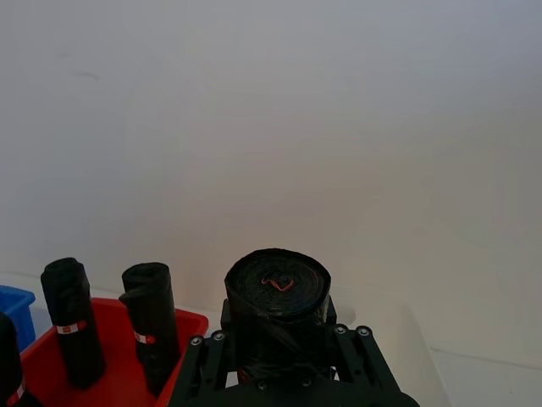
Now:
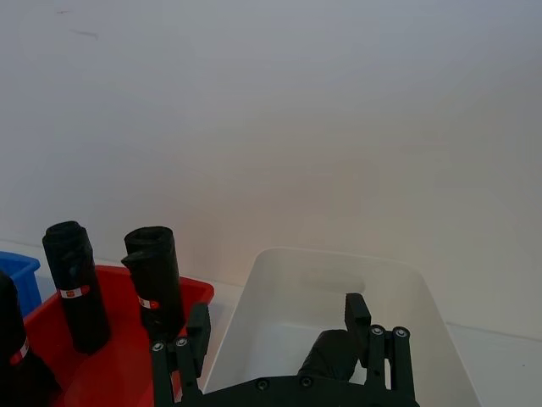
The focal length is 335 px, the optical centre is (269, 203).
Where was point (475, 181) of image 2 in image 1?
[456, 214]
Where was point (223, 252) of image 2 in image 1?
[217, 282]
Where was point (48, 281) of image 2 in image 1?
[42, 312]
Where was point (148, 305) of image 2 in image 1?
[144, 340]
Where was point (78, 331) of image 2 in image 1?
[73, 367]
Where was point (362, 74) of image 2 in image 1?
[348, 116]
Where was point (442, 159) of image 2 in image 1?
[425, 195]
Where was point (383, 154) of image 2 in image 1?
[369, 190]
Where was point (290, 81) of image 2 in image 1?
[281, 122]
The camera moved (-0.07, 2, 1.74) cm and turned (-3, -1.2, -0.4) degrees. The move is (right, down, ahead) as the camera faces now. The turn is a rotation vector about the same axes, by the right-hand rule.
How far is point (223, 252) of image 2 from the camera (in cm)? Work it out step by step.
In image 1: (217, 282)
Lens distortion: small
With the camera's turn undone = (217, 282) rotated by (3, 1.2, 0.4) degrees = (224, 263)
Parallax in y = 263 - 252 = 11 px
Pixels from centre = 263 - 203 = 60 px
Depth = (focal length * move down - pixels from centre * move ahead) / parallax = (335 * 2 - 60 * 1.74) / 11 = (670 - 104.4) / 11 = 565.6 / 11 = 51.4 cm
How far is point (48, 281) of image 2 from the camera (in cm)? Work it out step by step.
In image 1: (42, 312)
Lens distortion: small
With the camera's turn undone = (42, 312) rotated by (3, 1.2, 0.4) degrees = (55, 290)
Parallax in y = 290 - 281 = 9 px, too small to triangulate
Estimated depth ~ 51.7 cm
